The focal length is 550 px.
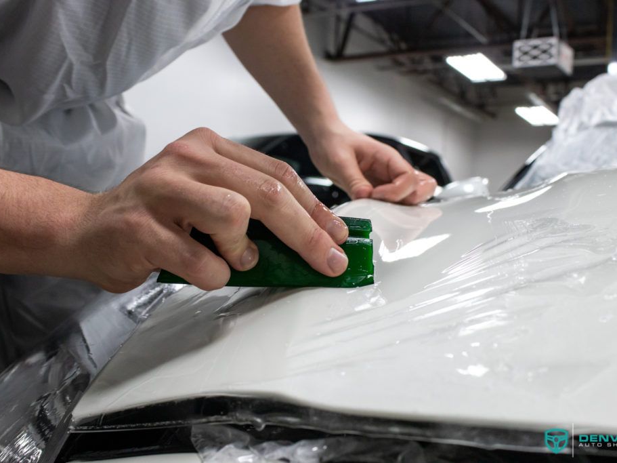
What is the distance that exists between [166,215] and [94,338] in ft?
0.89

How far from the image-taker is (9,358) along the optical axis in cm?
98

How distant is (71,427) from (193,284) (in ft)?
0.47

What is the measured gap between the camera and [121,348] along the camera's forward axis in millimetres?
509

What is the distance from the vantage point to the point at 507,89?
12870mm

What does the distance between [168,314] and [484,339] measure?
0.33 metres

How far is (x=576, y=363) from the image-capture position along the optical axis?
36 centimetres

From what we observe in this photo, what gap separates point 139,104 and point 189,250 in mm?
4017

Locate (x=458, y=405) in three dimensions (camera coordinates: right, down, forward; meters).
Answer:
(0.09, 0.11, 0.34)

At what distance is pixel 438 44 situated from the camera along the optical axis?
8.83 meters

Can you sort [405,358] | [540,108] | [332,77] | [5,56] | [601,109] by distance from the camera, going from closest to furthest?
[405,358]
[5,56]
[601,109]
[332,77]
[540,108]

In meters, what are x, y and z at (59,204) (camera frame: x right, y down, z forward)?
(-0.22, -0.02, 0.48)

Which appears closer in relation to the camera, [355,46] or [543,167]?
[543,167]

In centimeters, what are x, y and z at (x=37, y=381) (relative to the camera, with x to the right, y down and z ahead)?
(-28, 15, 56)

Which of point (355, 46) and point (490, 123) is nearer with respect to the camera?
point (355, 46)

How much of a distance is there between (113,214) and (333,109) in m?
0.71

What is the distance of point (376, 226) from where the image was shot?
0.72 meters

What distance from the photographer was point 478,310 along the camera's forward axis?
443 millimetres

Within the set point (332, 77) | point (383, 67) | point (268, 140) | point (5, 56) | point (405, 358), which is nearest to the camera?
point (405, 358)

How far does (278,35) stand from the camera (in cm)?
102

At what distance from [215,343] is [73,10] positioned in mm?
500

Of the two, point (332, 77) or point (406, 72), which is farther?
point (406, 72)

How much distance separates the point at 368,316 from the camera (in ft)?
1.51
